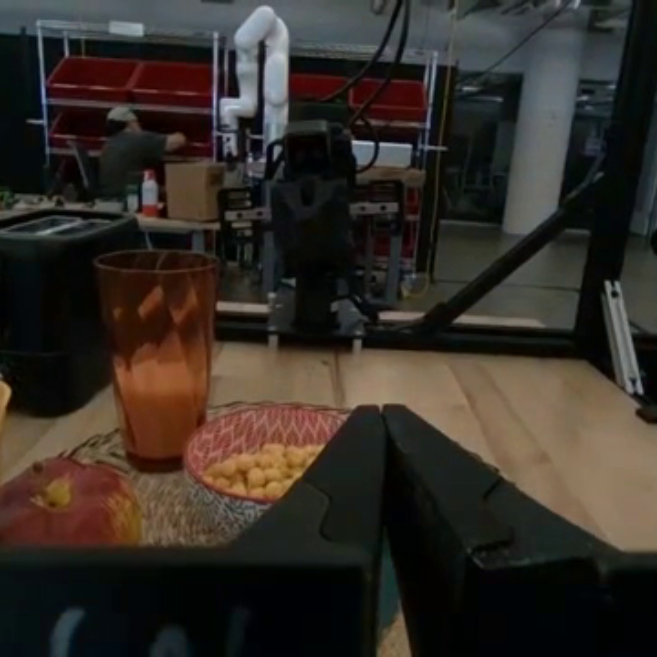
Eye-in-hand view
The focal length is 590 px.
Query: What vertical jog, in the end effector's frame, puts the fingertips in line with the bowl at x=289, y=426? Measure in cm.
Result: Go 15.2 cm down.
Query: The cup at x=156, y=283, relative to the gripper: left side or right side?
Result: Confirmed: left.
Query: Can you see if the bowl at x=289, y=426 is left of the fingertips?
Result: Yes.
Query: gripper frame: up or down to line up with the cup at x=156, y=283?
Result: The gripper should go down.
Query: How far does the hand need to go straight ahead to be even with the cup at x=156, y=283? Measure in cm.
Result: Looks like 29.5 cm.
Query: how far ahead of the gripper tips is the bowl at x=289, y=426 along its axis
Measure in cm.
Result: 28.2 cm ahead.
